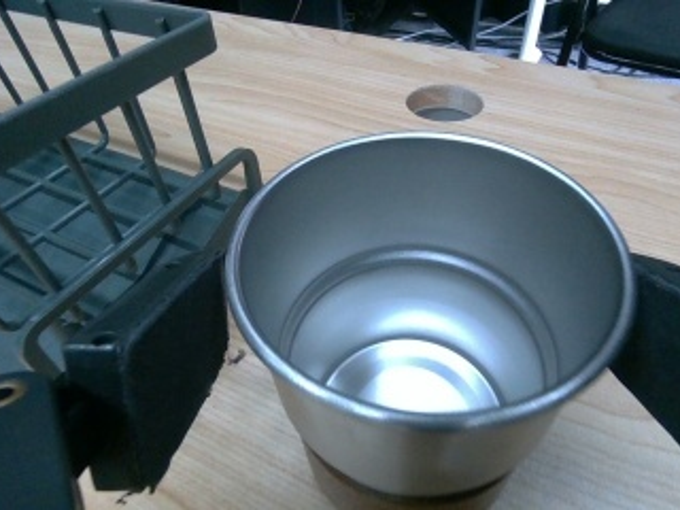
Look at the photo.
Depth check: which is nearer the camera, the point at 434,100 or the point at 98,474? point at 98,474
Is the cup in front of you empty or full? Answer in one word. Empty
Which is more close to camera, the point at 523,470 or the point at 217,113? point at 523,470
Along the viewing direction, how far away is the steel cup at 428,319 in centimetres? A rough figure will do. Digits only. 14
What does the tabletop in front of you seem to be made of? The tabletop seems to be made of light-coloured wood.
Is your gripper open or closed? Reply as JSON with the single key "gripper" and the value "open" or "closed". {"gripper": "open"}
